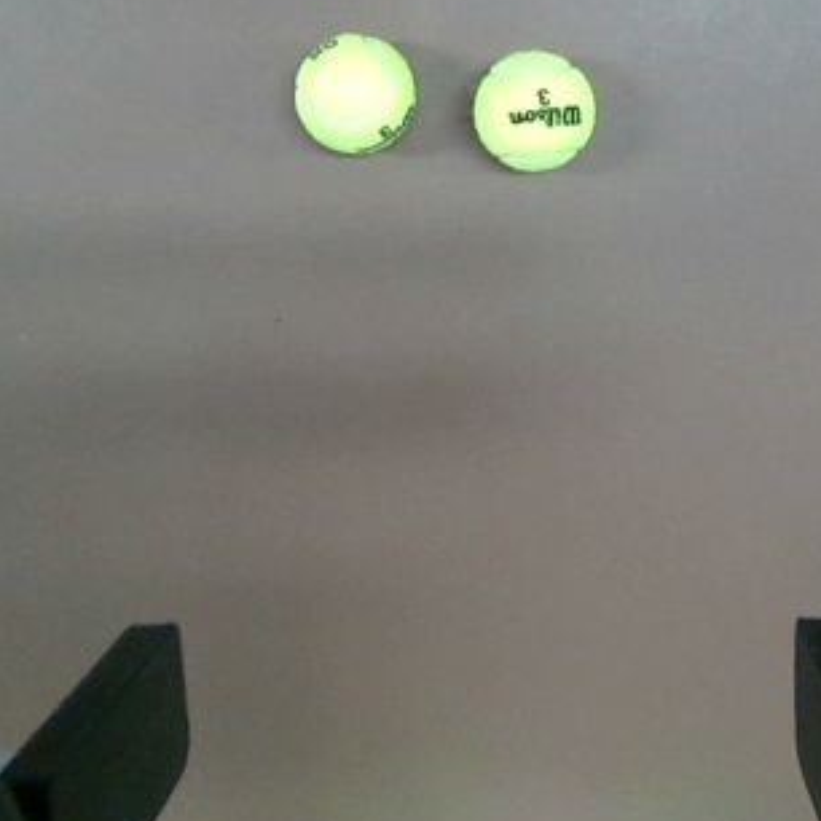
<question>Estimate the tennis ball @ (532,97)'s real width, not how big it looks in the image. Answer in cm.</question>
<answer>around 6.7cm</answer>
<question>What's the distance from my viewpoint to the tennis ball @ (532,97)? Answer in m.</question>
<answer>around 0.564m</answer>
